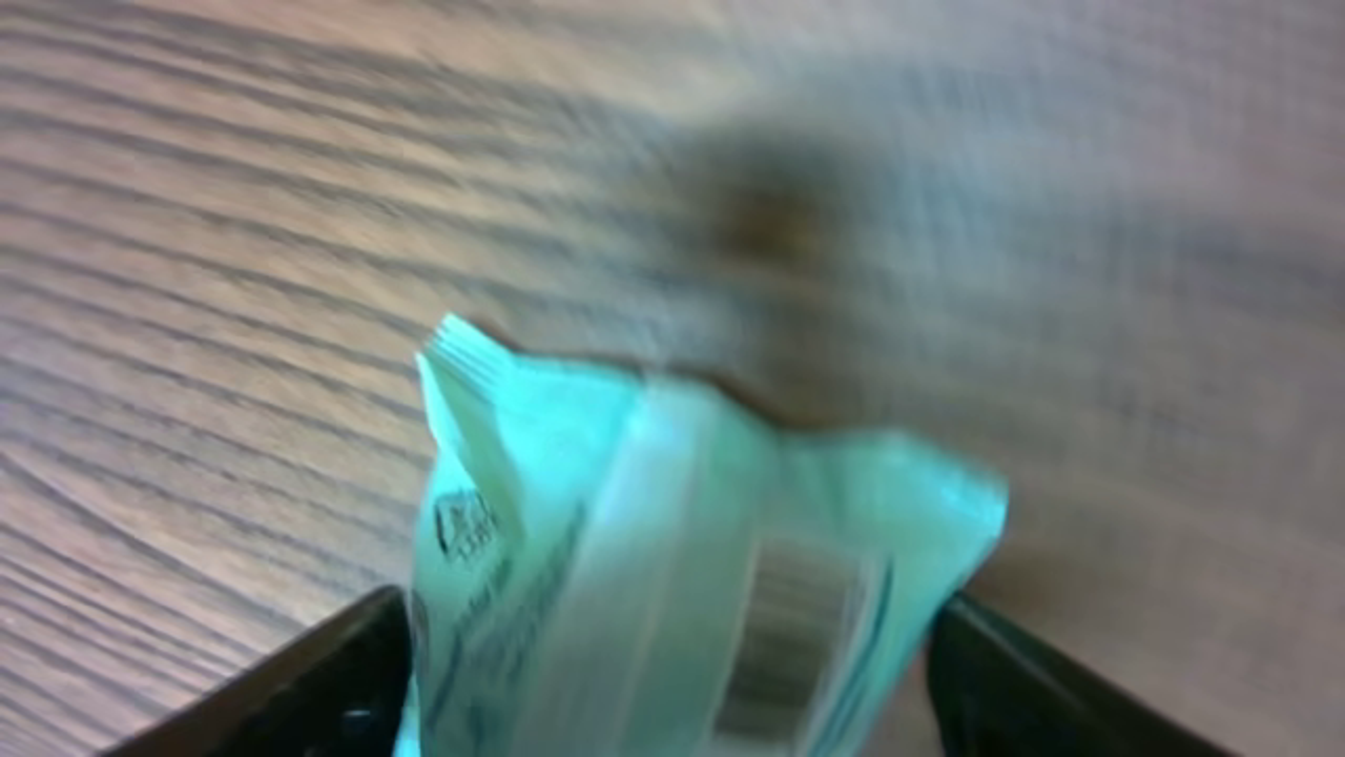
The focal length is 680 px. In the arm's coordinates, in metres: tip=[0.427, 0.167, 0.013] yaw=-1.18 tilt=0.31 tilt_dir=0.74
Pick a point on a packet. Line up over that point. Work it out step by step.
Packet: pixel (688, 570)
Spot straight below the gripper: (673, 591)
Gap right in the image ≈ 0.002 m
Gap up in the image ≈ 0.003 m
Image right, in the arm's axes = (cos(yaw), sin(yaw)) = (cos(-1.18), sin(-1.18)) = (0.381, -0.925)
Image up, in the arm's axes = (-sin(yaw), cos(yaw)) = (0.925, 0.381)
Move = gap right × image right + gap up × image up = 0.002 × (0.381, -0.925) + 0.003 × (0.925, 0.381) = (0.004, -0.001) m
New position = tip + move = (0.427, 0.167) + (0.004, -0.001) = (0.431, 0.166) m
Length of the move = √(0.004² + (-0.001)²) = 0.004 m
Lined up to begin with (within 0.02 m)? 0.004 < 0.02, so yes
